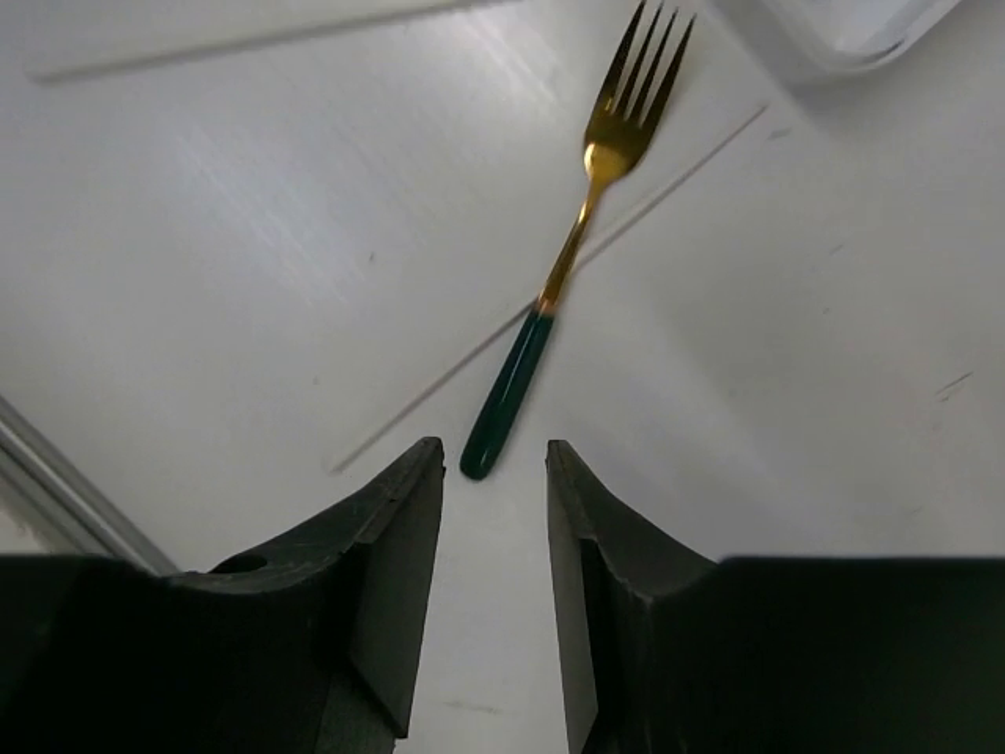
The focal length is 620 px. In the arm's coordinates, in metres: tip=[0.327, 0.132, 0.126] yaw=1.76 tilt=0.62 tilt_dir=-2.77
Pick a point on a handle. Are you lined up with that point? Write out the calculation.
Handle: at (500, 409)
Going straight down, the gripper lands at: (537, 353)
Gap right in the picture ≈ -0.016 m
Gap up in the picture ≈ -0.024 m
Picture right, in the arm's axes = (cos(yaw), sin(yaw)) = (cos(1.76), sin(1.76)) = (-0.188, 0.982)
Picture up, in the arm's axes = (-sin(yaw), cos(yaw)) = (-0.982, -0.188)
Move = gap right × picture right + gap up × picture up = -0.016 × (-0.188, 0.982) + (-0.024) × (-0.982, -0.188) = (0.027, -0.011) m
Goal = tip + move = (0.327, 0.132) + (0.027, -0.011) = (0.354, 0.121) m
Distance to move = √(0.027² + (-0.011)²) = 0.029 m
Lined up (within 0.02 m)? 0.029 ≥ 0.02, so no
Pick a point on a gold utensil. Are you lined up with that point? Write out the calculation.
Gold utensil: at (622, 124)
Going straight down, the gripper lands at: (537, 353)
Gap right in the picture ≈ 0.031 m
Gap up in the picture ≈ 0.086 m
Picture right, in the arm's axes = (cos(yaw), sin(yaw)) = (cos(1.76), sin(1.76)) = (-0.188, 0.982)
Picture up, in the arm's axes = (-sin(yaw), cos(yaw)) = (-0.982, -0.188)
Move = gap right × picture right + gap up × picture up = 0.031 × (-0.188, 0.982) + 0.086 × (-0.982, -0.188) = (-0.090, 0.014) m
Goal = tip + move = (0.327, 0.132) + (-0.090, 0.014) = (0.237, 0.146) m
Distance to move = √((-0.090)² + 0.014²) = 0.091 m
Lined up (within 0.02 m)? 0.091 ≥ 0.02, so no
